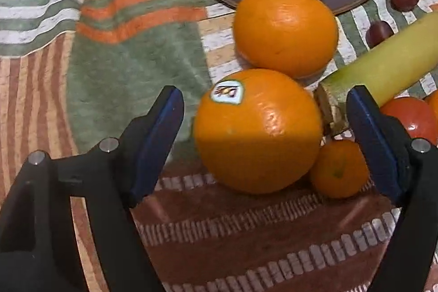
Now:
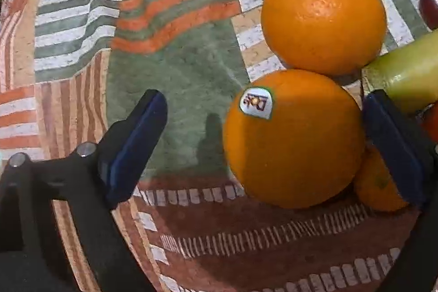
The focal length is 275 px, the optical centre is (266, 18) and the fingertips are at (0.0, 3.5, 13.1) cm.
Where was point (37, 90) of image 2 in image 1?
out of view
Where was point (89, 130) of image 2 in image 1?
[40, 112]
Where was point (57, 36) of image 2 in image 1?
[15, 11]
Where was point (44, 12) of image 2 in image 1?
out of view
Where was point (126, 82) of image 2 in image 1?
[89, 67]
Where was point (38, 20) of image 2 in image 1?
out of view
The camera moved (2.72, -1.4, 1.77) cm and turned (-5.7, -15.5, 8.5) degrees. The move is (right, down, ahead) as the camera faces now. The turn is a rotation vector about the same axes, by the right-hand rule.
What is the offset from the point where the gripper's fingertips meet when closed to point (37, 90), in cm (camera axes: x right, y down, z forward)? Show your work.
In image 1: out of view, so can't triangulate
Estimated depth: about 19.0 cm
Right of the camera: about -22.3 cm
Down from the camera: about 6.9 cm
From the fingertips = (right, down, depth) - fingertips = (-22.3, 6.9, 19.0) - (0.0, 3.5, 13.1) = (-22.3, 3.4, 5.9) cm
Would the fingertips close on that exact spot? no
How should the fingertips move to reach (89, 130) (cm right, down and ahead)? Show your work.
In image 1: (40, 112)
Lens distortion: too large to triangulate
Estimated depth: about 16.8 cm
Right of the camera: about -13.7 cm
Down from the camera: about 8.6 cm
From the fingertips = (right, down, depth) - fingertips = (-13.7, 8.6, 16.8) - (0.0, 3.5, 13.1) = (-13.7, 5.1, 3.7) cm
Would the fingertips close on that exact spot? no
